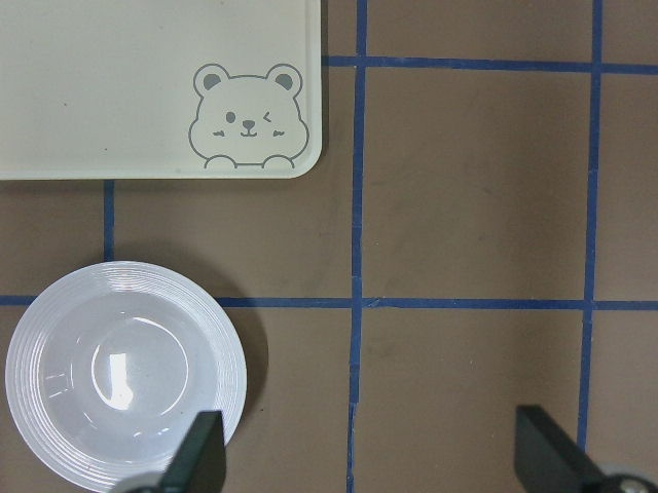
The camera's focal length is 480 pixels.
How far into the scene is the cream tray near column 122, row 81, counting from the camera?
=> 18.2 inches.
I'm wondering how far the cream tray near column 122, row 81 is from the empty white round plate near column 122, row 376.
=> 11.4 inches.
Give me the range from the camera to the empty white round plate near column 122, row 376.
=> 18.7 inches.
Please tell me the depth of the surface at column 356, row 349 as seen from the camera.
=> 19.2 inches.
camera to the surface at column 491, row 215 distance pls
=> 19.0 inches.
